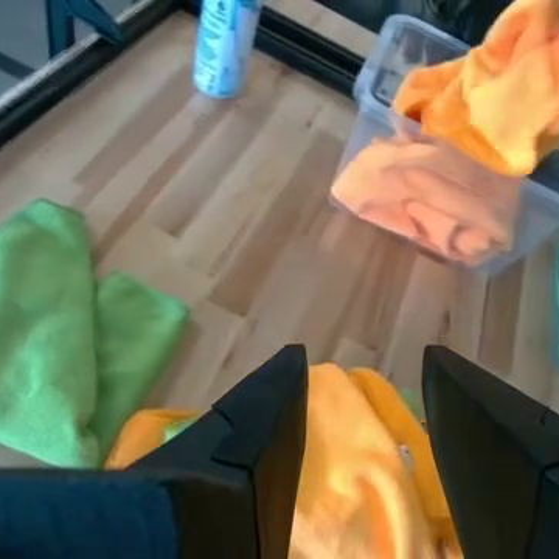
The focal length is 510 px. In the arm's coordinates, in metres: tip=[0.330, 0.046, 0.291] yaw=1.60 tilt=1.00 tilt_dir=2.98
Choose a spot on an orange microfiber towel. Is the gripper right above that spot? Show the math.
Orange microfiber towel: at (505, 100)
Where the gripper would land: (213, 556)
Offset right in the picture ≈ 0.176 m
Offset up in the picture ≈ 0.320 m
Picture right, in the arm's axes = (cos(yaw), sin(yaw)) = (cos(1.60), sin(1.60)) = (-0.029, 1.000)
Picture up, in the arm's axes = (-sin(yaw), cos(yaw)) = (-1.000, -0.029)
Move = offset right × picture right + offset up × picture up = 0.176 × (-0.029, 1.000) + 0.320 × (-1.000, -0.029) = (-0.325, 0.167) m
New position = tip + move = (0.330, 0.046) + (-0.325, 0.167) = (0.005, 0.213) m
Length of the move = √((-0.325)² + 0.167²) = 0.365 m
Lined up (within 0.02 m)? 0.365 ≥ 0.02, so no
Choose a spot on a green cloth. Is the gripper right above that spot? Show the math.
Green cloth: at (22, 348)
Where the gripper would land: (213, 556)
Offset right in the picture ≈ -0.153 m
Offset up in the picture ≈ 0.119 m
Picture right, in the arm's axes = (cos(yaw), sin(yaw)) = (cos(1.60), sin(1.60)) = (-0.029, 1.000)
Picture up, in the arm's axes = (-sin(yaw), cos(yaw)) = (-1.000, -0.029)
Move = offset right × picture right + offset up × picture up = -0.153 × (-0.029, 1.000) + 0.119 × (-1.000, -0.029) = (-0.115, -0.156) m
New position = tip + move = (0.330, 0.046) + (-0.115, -0.156) = (0.215, -0.110) m
Length of the move = √((-0.115)² + (-0.156)²) = 0.194 m
Lined up (within 0.02 m)? 0.194 ≥ 0.02, so no
